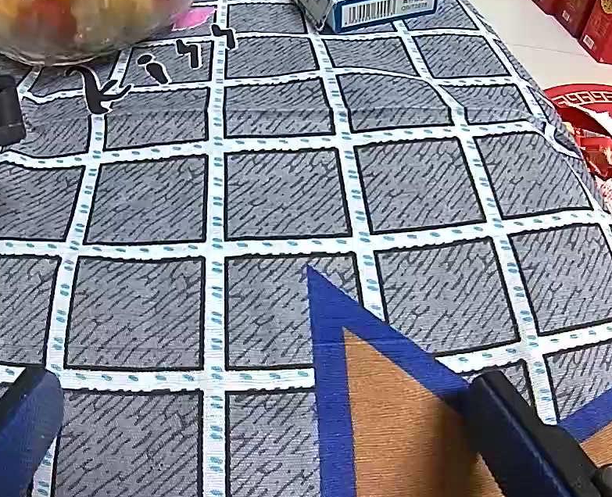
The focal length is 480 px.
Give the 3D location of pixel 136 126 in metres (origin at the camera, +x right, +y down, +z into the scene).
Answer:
(-0.059, -0.042, 0.154)

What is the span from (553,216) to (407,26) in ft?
0.391

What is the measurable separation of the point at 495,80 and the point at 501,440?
14.6cm

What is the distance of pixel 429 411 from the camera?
10.8cm

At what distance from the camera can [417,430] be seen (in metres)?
0.106

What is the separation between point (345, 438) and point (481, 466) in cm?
3.5

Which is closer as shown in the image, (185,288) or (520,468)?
(520,468)

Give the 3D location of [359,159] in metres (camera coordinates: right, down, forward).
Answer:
(0.018, -0.029, 0.151)

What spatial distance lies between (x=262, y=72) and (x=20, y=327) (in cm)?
12.8

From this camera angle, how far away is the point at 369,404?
109mm

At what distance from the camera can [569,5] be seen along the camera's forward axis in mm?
1325

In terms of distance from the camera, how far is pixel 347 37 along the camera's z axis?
0.640ft

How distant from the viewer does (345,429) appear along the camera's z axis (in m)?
0.105

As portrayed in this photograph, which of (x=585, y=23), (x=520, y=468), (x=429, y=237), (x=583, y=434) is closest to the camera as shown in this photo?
(x=520, y=468)

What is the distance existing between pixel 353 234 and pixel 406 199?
2.2 cm

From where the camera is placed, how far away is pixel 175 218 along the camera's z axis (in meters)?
0.133

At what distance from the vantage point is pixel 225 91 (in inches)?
6.59

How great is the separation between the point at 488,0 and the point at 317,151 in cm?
173.7

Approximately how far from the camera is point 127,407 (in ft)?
0.337

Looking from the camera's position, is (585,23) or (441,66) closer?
(441,66)

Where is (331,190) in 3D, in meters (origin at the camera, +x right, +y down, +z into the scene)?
(0.008, -0.018, 0.143)

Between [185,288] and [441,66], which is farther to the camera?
[441,66]

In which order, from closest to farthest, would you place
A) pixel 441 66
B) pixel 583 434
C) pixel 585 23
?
pixel 583 434
pixel 441 66
pixel 585 23
